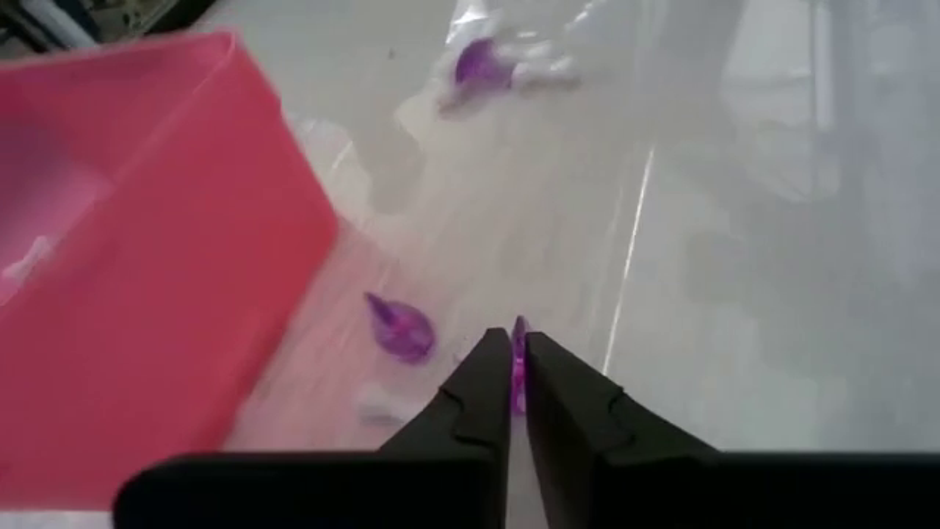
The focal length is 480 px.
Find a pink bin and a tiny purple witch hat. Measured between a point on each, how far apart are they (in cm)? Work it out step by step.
Pink bin: at (168, 219), depth ≈ 11.0 cm
Tiny purple witch hat: at (403, 331), depth ≈ 13.1 cm
Gap in the image plane ≈ 5.9 cm
Depth gap = 13.1 - 11.0 = 2.1 cm
Straight-line distance = sqrt(gap in the image plane^2 + depth gap^2) = sqrt(5.9^2 + 2.1^2) = 6.3 cm
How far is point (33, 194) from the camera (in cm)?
22.1
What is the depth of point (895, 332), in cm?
9.7
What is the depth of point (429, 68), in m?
0.21
